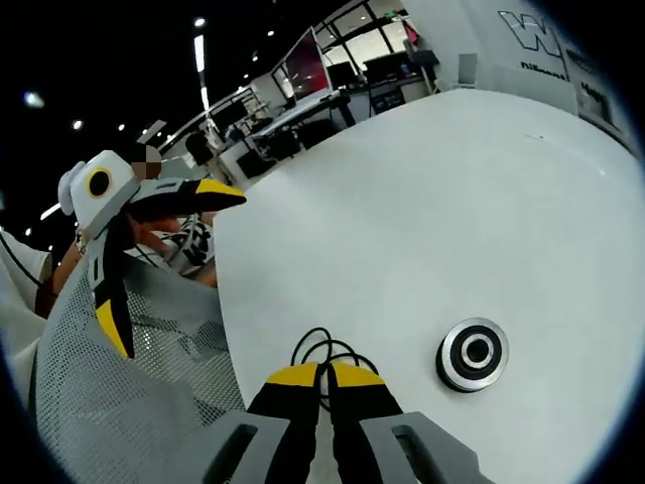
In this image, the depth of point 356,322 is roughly 150 millimeters.
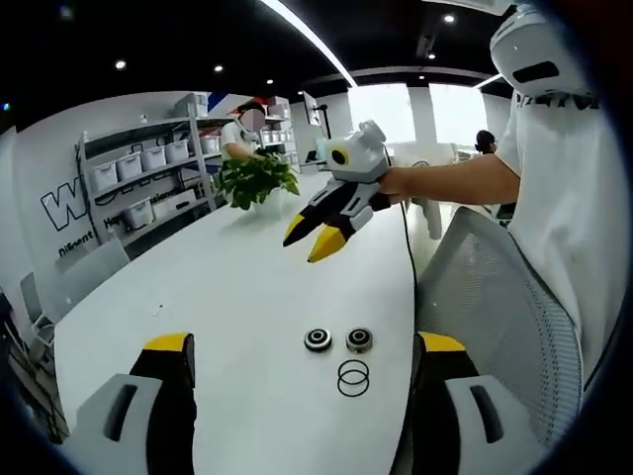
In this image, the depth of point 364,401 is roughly 209 millimeters.
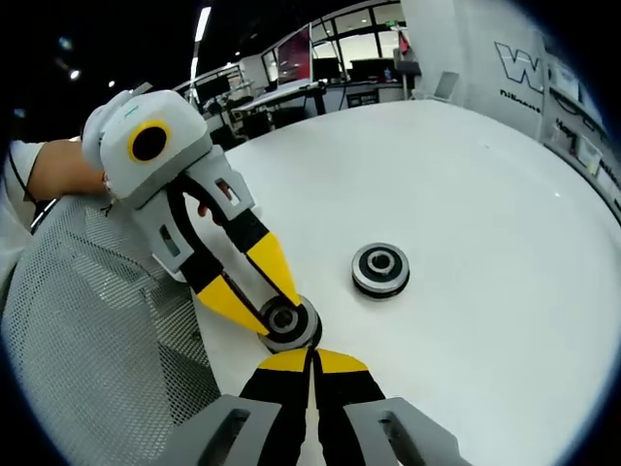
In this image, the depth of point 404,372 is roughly 103 millimeters.
